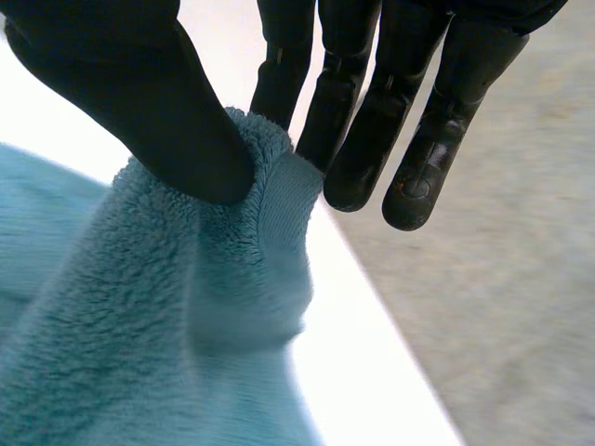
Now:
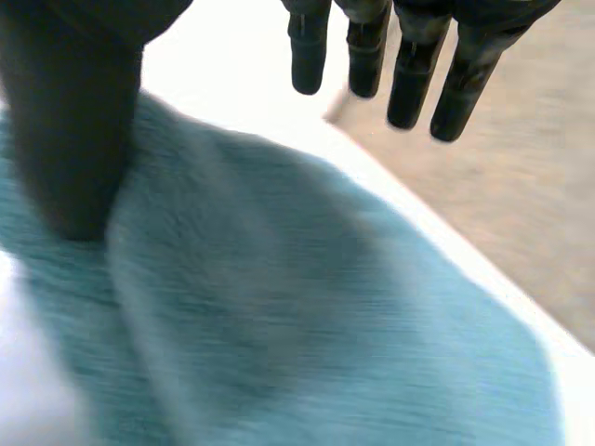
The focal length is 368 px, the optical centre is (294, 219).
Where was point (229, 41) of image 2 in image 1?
out of view
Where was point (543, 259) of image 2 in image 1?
[364, 245]
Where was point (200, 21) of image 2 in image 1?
out of view
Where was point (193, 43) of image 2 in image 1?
out of view
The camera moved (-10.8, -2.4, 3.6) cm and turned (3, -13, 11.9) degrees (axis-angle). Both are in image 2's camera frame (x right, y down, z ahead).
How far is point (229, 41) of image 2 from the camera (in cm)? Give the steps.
Same point in image 1: out of view, so can't triangulate
Depth by eye ≈ 64.5 cm
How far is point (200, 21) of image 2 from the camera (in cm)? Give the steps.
Same point in image 1: out of view, so can't triangulate
Depth by eye ≈ 60.3 cm
